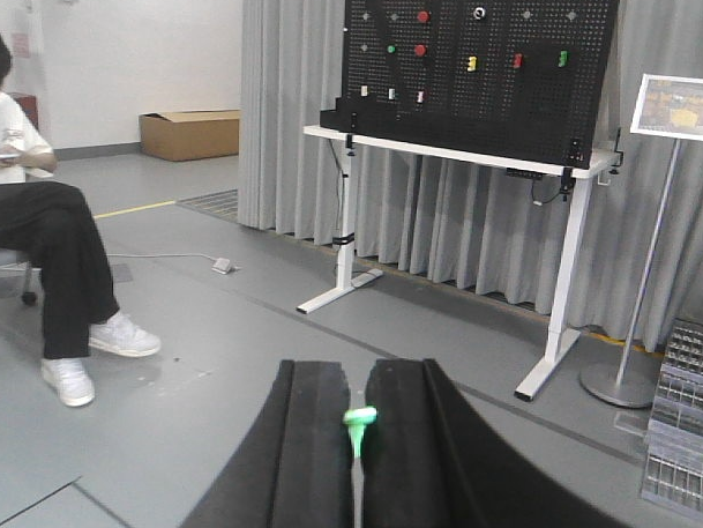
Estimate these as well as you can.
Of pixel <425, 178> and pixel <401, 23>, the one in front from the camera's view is pixel <401, 23>.
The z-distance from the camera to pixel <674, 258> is 8 ft.
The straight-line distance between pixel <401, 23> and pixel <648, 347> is 5 ft.
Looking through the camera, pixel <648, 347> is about 8 ft away.
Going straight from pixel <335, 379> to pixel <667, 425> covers 6 ft.
